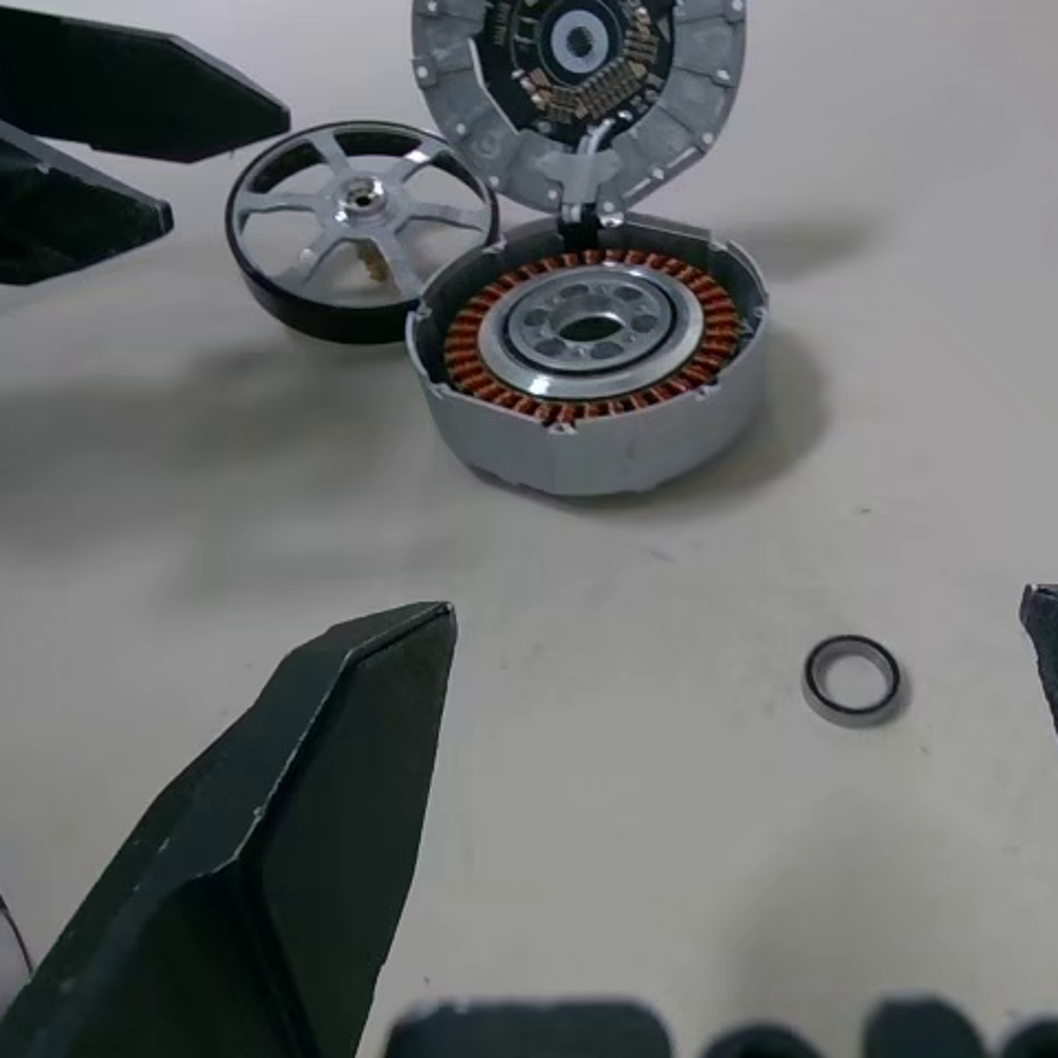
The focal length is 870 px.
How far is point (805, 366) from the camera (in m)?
0.254
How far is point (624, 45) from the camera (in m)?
0.241
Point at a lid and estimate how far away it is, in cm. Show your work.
Position in the image: (574, 104)
Endpoints: (430, 111), (728, 111)
Apparent size = 728 − 430 = 298 px
Real size ≈ 8.4 cm
Depth = focal length × real size ÷ apparent size = 870 × 8.4 ÷ 298 = 24.5 cm
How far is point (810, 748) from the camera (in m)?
0.174
